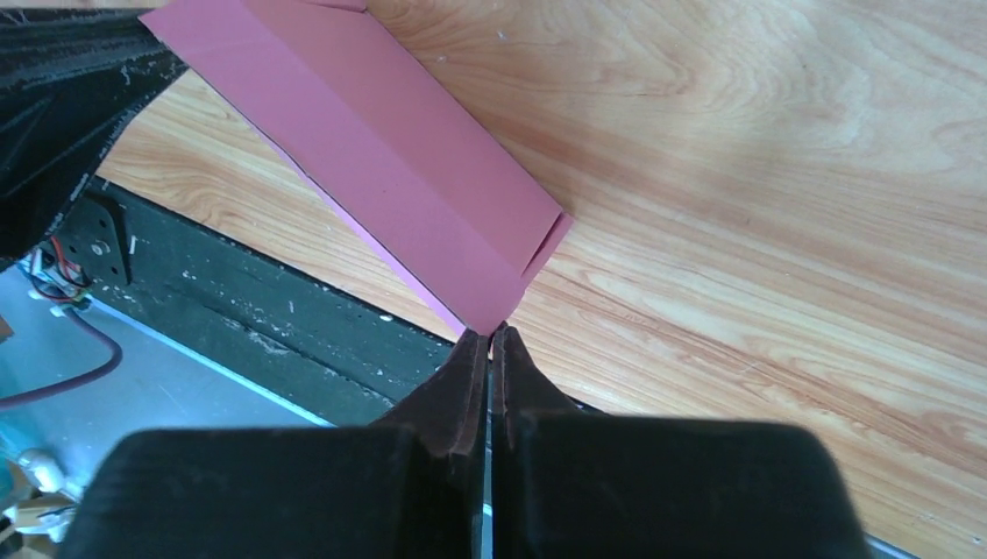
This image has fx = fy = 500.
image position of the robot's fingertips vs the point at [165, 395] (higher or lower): higher
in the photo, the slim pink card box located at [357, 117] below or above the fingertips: above
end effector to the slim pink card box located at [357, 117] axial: 4.8 centimetres
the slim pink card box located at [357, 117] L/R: left
